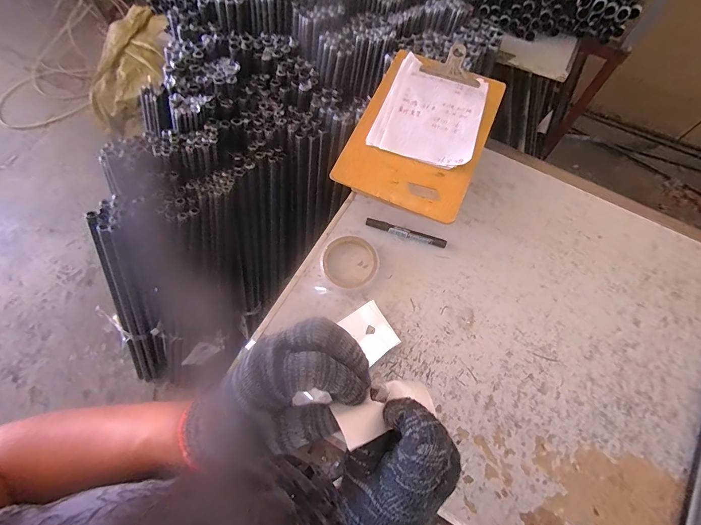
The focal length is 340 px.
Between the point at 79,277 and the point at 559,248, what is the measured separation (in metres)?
1.695

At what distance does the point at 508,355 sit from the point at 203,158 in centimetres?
67.7

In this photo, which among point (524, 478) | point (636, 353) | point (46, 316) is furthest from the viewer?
point (46, 316)

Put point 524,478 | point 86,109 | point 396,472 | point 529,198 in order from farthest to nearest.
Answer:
point 86,109
point 529,198
point 524,478
point 396,472

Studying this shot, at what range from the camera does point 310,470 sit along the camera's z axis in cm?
39.8

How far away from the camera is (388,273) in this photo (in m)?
0.560

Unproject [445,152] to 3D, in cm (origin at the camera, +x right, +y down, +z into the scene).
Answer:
(14.1, -16.4, 50.3)

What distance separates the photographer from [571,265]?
56.0 centimetres

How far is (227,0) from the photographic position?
0.779 metres

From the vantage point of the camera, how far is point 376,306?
0.535m

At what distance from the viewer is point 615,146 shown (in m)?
1.637

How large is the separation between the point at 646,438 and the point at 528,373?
172mm

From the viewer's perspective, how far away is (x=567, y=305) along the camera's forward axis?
1.776ft

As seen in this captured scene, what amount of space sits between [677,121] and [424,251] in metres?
1.790

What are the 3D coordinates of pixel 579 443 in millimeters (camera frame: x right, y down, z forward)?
(322, 255, 474)

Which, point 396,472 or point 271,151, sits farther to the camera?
point 271,151

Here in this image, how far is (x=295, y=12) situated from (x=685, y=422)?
3.459 feet

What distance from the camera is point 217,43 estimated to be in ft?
2.599

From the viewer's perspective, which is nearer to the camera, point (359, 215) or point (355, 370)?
point (355, 370)

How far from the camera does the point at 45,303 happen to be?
135.5 centimetres

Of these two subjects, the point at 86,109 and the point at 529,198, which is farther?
the point at 86,109

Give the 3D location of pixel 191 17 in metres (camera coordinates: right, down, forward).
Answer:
(-0.389, -0.602, 0.827)

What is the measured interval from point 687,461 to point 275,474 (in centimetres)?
55.3
